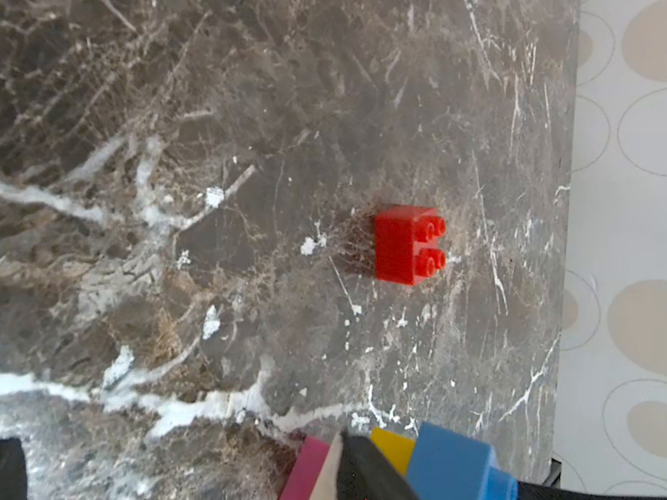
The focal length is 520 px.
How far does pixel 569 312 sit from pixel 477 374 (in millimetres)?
398

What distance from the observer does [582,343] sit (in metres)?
0.80

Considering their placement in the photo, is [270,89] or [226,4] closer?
[226,4]

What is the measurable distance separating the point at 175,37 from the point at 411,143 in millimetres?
188

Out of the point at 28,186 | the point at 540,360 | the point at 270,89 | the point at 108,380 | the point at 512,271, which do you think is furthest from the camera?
the point at 540,360

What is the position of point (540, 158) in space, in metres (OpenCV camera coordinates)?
(0.200, -0.093, 0.607)

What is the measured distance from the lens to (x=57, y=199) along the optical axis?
11.5 cm

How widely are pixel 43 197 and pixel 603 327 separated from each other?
792 mm

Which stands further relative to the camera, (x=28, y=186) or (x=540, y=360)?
(x=540, y=360)

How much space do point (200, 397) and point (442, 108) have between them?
244 mm

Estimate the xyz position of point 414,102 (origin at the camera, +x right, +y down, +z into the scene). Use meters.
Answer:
(0.043, -0.079, 0.309)

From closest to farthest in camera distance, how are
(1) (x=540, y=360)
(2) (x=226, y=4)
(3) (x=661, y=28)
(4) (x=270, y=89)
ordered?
(2) (x=226, y=4) → (4) (x=270, y=89) → (1) (x=540, y=360) → (3) (x=661, y=28)

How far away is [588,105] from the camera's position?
807 millimetres

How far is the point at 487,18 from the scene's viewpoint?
0.42 meters

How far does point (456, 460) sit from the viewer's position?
0.17m

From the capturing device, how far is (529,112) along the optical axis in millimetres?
553

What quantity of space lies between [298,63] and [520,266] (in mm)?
406

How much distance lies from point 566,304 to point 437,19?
0.56m

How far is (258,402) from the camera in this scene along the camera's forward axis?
20.3 cm

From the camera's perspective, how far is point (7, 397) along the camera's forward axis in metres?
0.11

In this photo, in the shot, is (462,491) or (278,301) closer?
(462,491)

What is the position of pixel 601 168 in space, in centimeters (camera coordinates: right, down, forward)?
(33.1, -10.8, 80.0)

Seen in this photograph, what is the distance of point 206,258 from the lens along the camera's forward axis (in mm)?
168
